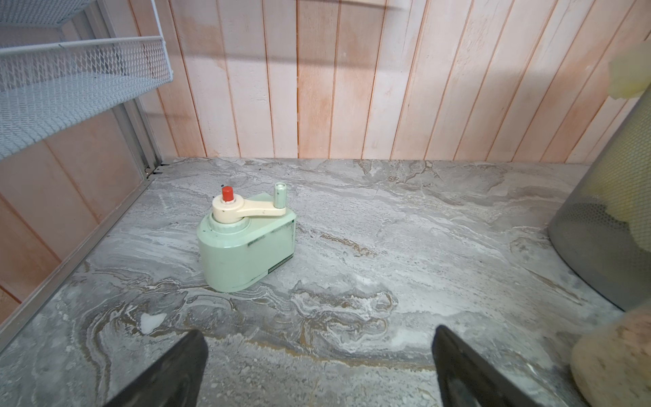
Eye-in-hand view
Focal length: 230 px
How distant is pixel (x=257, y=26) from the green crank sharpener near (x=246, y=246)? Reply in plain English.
Roughly 32.6 cm in a straight line.

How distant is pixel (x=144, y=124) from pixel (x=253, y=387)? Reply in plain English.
Roughly 41.4 cm in a straight line.

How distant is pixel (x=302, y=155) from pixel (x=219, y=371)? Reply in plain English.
Roughly 35.3 cm in a straight line.

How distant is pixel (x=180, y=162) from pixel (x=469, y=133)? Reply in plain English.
Roughly 58.5 cm in a straight line.

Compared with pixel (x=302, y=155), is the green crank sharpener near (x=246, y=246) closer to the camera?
yes

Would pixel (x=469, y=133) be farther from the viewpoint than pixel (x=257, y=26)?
yes

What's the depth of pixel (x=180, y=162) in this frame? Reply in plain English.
Around 41.3 cm.

